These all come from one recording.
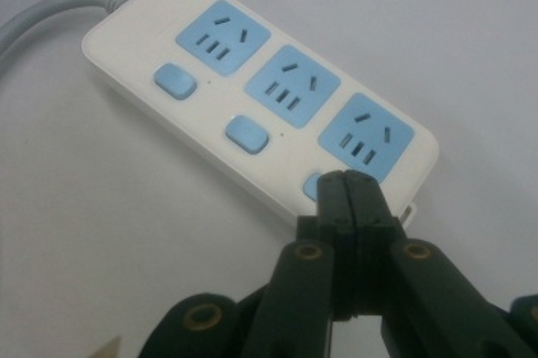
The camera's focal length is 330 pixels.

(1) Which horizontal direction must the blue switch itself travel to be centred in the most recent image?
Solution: Right.
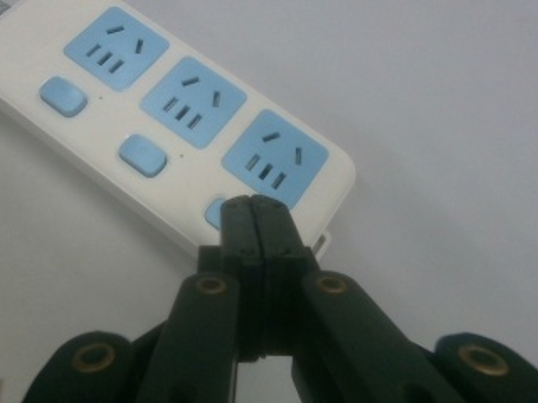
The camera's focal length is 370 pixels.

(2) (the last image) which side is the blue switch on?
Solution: Left.
